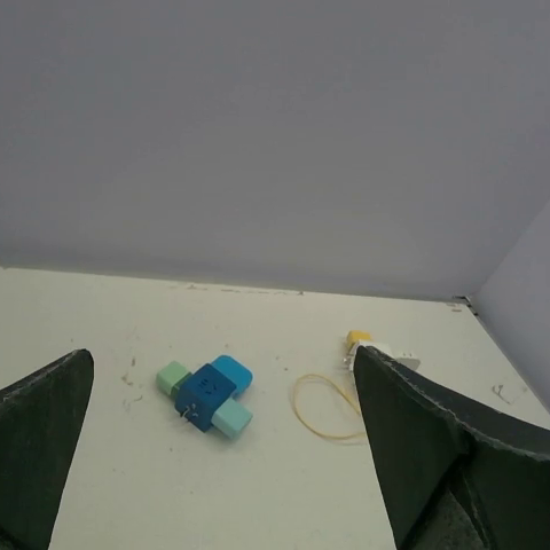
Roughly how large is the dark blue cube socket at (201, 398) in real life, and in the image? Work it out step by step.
Physical size ≈ 7.8 cm
Opposite edges: (186, 418), (220, 373)
Apparent size = √((220 - 186)² + (418 - 373)²) = 56 px
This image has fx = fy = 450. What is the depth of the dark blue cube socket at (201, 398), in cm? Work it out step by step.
Depth = focal length × physical size / apparent size = 450 × 7.8 / 56 = 62.7 cm
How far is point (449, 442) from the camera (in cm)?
7.9
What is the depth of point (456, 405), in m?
0.09
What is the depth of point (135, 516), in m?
0.52
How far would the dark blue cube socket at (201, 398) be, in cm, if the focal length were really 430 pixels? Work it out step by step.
Depth = focal length × physical size / apparent size = 430 × 7.8 / 56 = 59.9 cm
